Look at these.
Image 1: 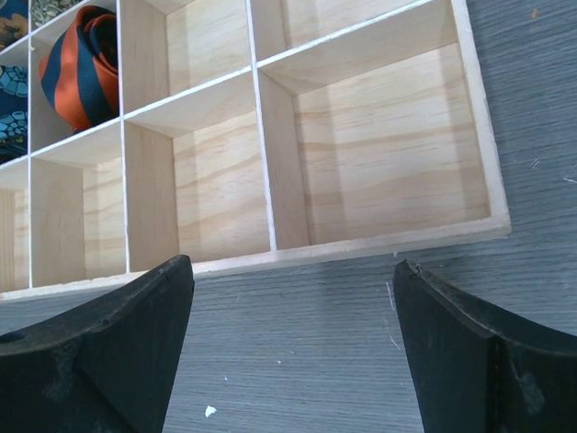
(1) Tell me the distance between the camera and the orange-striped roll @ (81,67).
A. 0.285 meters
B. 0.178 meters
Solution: A.
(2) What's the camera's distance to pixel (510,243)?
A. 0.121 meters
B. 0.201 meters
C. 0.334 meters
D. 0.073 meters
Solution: B.
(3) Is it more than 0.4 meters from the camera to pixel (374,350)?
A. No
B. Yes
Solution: A.
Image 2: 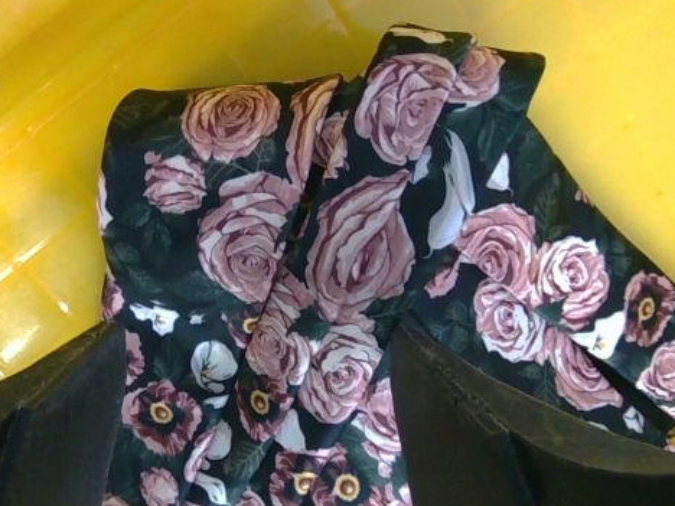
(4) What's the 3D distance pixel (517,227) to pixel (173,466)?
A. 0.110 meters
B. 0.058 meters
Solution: A.
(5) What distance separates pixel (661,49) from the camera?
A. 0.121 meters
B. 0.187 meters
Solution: B.
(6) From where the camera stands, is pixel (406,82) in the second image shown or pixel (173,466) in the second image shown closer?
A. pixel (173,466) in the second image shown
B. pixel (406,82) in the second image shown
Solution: B.
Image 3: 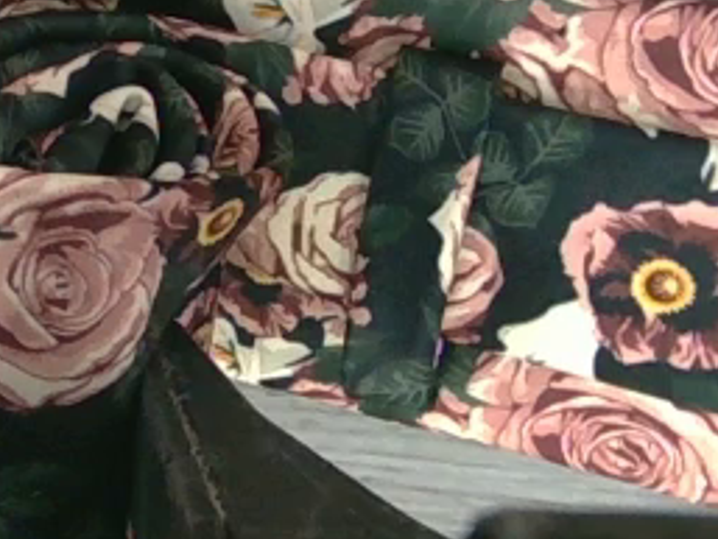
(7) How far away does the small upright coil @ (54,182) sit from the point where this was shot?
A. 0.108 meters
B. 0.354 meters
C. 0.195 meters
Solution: A.
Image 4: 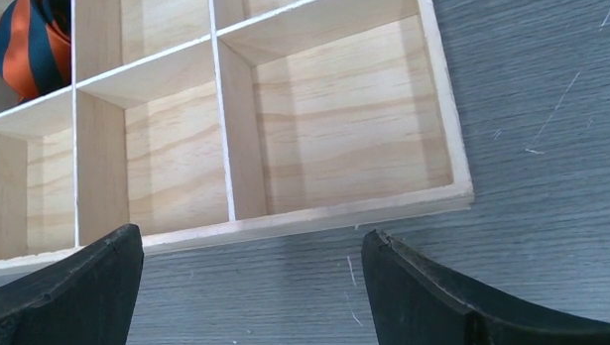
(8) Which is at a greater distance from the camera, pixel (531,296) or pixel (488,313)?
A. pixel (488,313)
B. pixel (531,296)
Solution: B.
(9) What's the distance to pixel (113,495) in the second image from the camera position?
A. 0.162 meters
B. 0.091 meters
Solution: A.
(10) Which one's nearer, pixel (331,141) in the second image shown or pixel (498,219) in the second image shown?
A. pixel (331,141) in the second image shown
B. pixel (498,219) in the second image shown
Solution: A.
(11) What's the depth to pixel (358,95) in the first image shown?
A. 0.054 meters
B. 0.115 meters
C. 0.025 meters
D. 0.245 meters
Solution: D.
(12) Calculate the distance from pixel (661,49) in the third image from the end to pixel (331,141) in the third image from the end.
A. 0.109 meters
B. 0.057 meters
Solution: A.
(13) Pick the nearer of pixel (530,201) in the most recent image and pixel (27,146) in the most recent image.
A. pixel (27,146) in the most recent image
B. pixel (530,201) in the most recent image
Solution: B.
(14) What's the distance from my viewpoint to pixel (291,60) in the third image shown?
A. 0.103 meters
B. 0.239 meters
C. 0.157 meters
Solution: C.
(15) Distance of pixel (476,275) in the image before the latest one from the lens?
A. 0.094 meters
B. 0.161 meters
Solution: B.
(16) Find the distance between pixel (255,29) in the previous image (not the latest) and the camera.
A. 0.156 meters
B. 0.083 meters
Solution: A.
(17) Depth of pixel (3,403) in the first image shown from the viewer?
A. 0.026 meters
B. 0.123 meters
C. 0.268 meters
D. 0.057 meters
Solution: D.
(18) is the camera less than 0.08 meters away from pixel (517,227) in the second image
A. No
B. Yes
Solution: A.
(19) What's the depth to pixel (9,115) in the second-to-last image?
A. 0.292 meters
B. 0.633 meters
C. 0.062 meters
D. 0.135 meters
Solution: D.
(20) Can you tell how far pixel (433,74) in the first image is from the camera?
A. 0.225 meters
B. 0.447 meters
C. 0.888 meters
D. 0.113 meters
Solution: A.
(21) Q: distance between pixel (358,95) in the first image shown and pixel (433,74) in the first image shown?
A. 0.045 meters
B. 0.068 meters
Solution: A.
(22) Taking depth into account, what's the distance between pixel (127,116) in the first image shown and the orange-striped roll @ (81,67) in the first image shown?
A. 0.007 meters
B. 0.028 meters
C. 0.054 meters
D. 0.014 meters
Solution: C.
